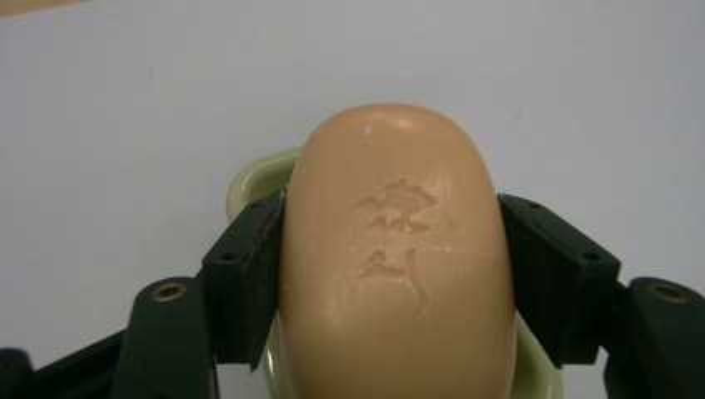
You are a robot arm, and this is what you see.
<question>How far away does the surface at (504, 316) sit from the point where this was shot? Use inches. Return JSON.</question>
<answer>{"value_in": 3.0}</answer>
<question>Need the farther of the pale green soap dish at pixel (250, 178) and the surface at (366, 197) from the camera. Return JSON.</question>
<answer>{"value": "pale green soap dish at pixel (250, 178)"}</answer>
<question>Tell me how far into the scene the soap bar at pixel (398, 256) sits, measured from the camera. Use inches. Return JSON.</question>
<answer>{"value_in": 2.9}</answer>
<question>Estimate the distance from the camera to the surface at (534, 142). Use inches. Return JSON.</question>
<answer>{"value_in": 7.4}</answer>
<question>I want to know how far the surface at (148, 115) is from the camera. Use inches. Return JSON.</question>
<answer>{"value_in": 7.7}</answer>
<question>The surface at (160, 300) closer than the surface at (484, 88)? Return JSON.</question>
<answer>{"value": true}</answer>
